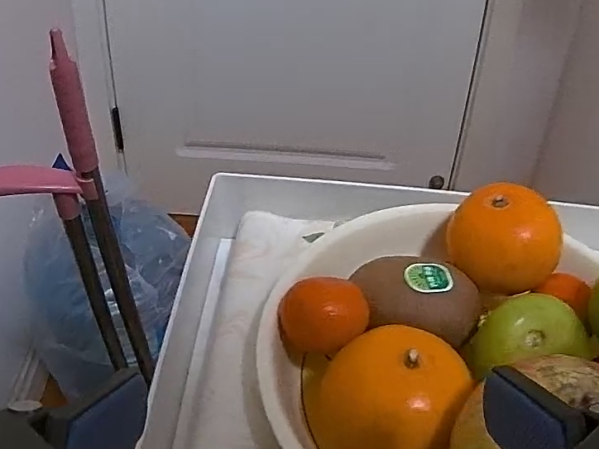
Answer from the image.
Prompt: If paint floods the photo upward from the bottom, does the kiwi stay clear of it longer than the large orange at pixel (395, 390)?
A. no
B. yes
Response: B. yes

Prompt: If the gripper were directly over the kiwi but should be over the small orange at pixel (505, 234), which way should it shift to correct the error, right or left?
A. right
B. left
Response: A. right

Prompt: A guess about which side of the kiwi the small orange at pixel (505, 234) is on turned out incorrect. Which side was guessed, right or left?
A. right
B. left
Response: B. left

Prompt: If you rotated this photo by 180 degrees, would the kiwi be the higher of the two, compared with the large orange at pixel (395, 390)?
A. no
B. yes
Response: A. no

